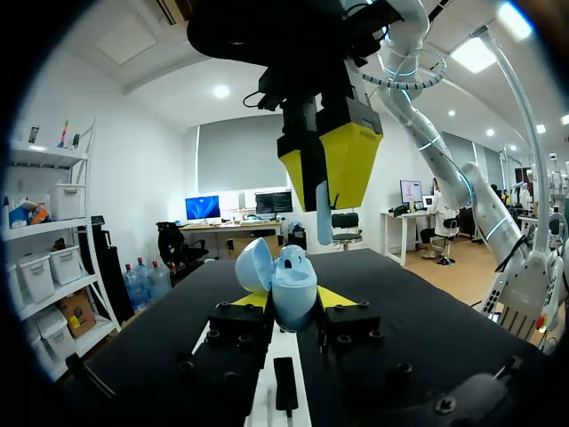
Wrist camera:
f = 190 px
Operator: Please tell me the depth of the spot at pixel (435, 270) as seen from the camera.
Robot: 167.5 centimeters
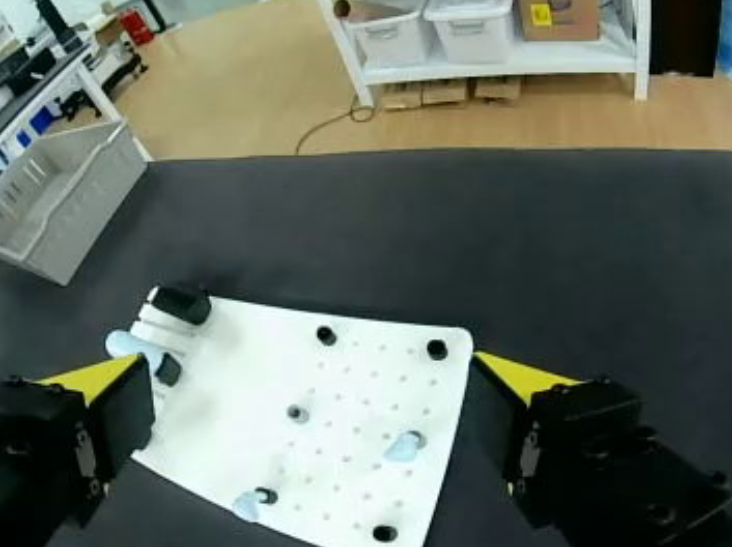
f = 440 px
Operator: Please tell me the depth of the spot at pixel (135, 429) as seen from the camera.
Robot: 9.2 centimeters
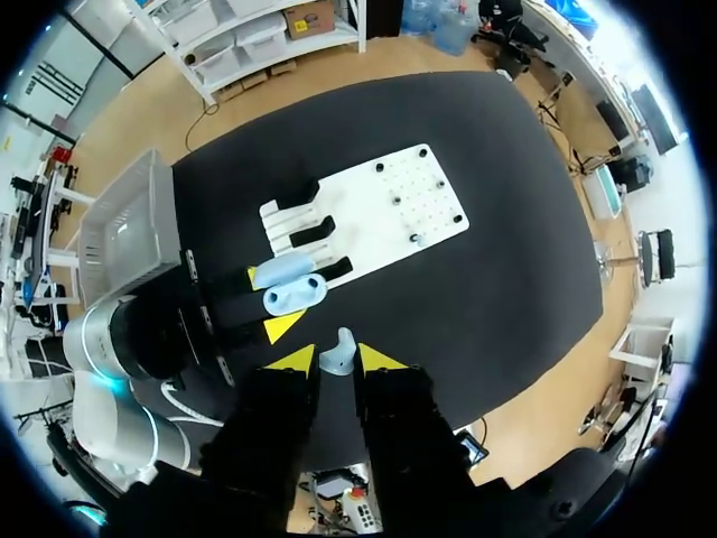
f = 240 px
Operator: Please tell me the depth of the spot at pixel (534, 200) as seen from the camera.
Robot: 33.5 centimeters
